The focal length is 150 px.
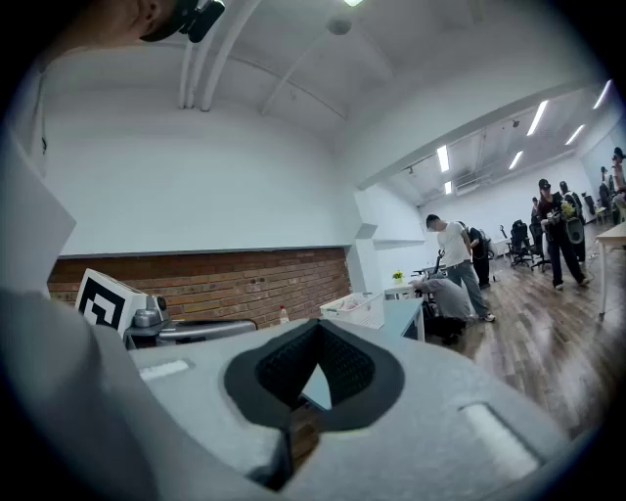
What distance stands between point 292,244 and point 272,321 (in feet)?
2.091

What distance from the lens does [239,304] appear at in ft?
3.072

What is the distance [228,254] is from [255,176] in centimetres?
67.5

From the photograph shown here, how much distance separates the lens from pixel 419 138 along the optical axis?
1.136 meters

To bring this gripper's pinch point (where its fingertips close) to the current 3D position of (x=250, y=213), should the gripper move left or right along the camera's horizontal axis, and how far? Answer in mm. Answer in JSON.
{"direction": "left", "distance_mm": 482}

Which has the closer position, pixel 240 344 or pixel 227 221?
pixel 240 344

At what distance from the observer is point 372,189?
2.664m

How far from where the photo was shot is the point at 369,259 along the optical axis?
1.808 m

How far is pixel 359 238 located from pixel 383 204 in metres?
1.577

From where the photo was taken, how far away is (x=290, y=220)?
1.252 meters

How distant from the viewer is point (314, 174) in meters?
1.637

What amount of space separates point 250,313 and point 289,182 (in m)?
1.184

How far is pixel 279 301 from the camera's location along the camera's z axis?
1.136 meters

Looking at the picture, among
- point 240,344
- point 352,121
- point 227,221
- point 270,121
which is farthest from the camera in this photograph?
point 352,121

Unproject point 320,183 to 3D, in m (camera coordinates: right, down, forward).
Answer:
(0.037, -0.749, 1.665)

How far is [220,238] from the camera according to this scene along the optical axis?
2.783 ft

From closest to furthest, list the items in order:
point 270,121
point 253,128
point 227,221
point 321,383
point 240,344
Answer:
point 240,344
point 321,383
point 227,221
point 253,128
point 270,121

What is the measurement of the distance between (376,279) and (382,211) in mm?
1484

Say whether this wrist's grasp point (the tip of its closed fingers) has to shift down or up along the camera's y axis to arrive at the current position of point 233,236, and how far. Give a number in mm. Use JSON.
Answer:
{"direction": "up", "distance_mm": 125}

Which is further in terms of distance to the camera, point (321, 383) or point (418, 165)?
point (418, 165)

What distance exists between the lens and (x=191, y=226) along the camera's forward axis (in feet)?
2.429

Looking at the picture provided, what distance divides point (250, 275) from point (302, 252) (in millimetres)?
540

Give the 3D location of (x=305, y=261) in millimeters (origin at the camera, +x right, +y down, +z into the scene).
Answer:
(-110, 141, 1415)

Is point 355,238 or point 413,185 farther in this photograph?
point 413,185

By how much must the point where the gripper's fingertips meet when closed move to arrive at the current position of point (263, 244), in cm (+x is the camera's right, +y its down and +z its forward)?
(-38.1, -7.5, 93.3)

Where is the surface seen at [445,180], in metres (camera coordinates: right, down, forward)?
(4.034, -2.096, 3.573)

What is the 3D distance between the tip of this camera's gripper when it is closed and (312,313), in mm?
1329
